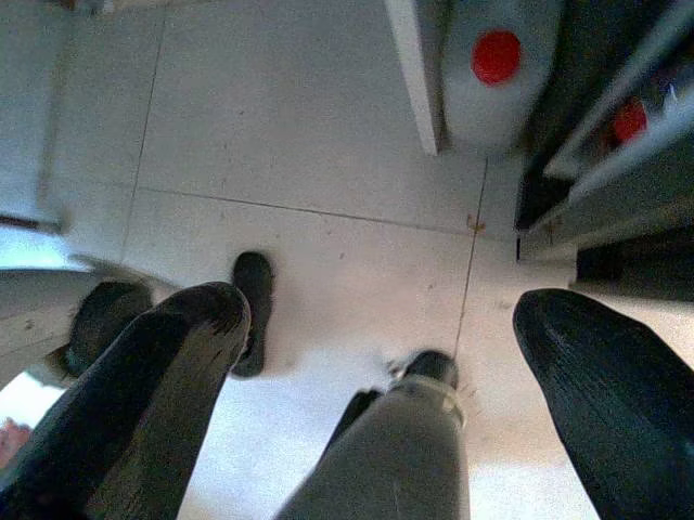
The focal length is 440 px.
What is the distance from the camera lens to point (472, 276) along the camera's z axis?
23.43 inches

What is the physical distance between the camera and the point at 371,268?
63.1 centimetres

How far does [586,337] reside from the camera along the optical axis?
7.6cm

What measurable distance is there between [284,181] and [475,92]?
1.107 feet

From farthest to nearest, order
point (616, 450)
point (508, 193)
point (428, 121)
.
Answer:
point (508, 193)
point (428, 121)
point (616, 450)

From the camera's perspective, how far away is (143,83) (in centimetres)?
72.4

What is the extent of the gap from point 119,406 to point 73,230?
83.2cm

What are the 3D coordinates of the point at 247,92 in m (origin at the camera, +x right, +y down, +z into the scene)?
(-0.152, -0.247, 0.679)

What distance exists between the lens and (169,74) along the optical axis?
71.3 centimetres

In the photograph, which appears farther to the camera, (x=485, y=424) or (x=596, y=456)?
(x=485, y=424)

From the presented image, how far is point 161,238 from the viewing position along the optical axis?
0.72m

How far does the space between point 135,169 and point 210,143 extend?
145 mm

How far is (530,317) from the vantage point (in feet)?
0.30

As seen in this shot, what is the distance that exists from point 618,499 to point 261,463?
2.272ft

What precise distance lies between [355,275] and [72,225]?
1.670 feet

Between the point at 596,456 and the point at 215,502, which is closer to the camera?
the point at 596,456

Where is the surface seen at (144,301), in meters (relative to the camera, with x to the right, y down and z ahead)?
(-0.179, 0.043, 0.391)

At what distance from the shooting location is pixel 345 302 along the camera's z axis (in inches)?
25.21

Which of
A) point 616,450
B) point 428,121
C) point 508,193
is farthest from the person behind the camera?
point 508,193

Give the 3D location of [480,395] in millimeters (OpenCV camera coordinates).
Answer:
(180, 191, 591)

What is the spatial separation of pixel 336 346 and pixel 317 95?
36.8 centimetres

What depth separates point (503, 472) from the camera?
1.912 feet

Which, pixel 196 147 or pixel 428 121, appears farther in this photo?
pixel 196 147
